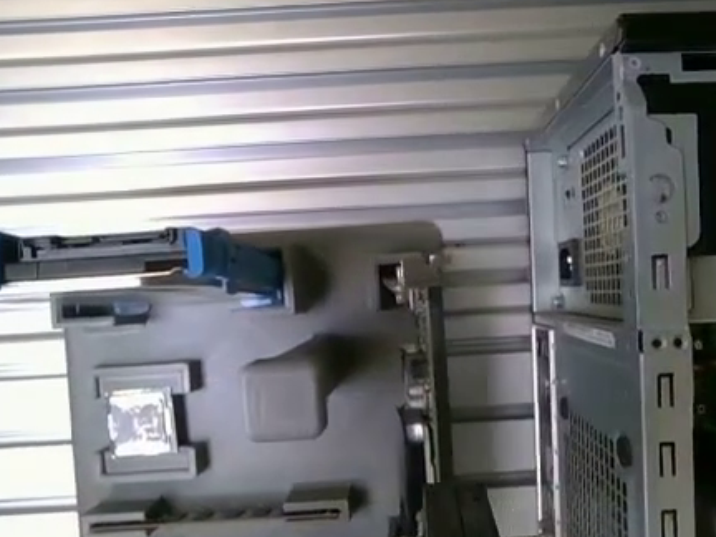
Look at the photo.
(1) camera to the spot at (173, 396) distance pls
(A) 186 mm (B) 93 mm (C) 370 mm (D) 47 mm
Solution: C
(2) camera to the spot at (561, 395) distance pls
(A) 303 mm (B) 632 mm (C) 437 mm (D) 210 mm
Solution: A
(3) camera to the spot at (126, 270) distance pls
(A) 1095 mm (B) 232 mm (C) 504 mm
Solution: B
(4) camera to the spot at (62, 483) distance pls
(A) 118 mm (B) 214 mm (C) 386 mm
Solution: C
